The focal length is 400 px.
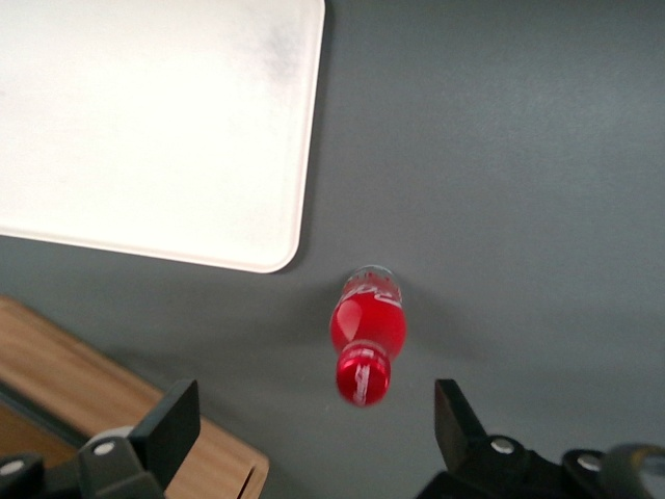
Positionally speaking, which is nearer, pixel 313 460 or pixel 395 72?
pixel 395 72

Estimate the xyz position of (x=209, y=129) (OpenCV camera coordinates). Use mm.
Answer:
(-119, -112, 371)

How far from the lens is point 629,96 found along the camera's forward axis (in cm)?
33.8

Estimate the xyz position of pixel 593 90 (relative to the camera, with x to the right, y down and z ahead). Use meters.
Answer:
(0.220, -0.136, 0.339)

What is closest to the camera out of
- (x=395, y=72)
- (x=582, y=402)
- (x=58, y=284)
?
(x=395, y=72)

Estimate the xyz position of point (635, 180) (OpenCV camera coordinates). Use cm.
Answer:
(26.0, -6.1, 34.6)

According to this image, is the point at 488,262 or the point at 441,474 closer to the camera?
the point at 441,474

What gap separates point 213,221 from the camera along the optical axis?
381mm

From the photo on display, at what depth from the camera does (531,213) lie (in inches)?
14.02

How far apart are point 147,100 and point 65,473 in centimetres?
35.6

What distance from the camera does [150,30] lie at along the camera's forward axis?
0.363m

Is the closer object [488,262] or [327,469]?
[488,262]

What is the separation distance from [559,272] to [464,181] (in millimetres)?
120

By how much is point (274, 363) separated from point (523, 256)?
0.838ft

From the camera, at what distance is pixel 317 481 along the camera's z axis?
40.7 cm

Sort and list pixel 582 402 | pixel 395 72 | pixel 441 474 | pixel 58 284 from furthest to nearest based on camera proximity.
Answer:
pixel 58 284, pixel 582 402, pixel 395 72, pixel 441 474

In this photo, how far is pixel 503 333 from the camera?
37.2 cm

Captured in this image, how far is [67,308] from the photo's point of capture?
406mm

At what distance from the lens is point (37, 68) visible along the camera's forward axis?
1.234 ft

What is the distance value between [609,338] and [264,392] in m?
0.330

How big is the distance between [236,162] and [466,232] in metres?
0.221

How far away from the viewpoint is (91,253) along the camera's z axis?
1.300 feet

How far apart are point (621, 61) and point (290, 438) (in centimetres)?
45.8
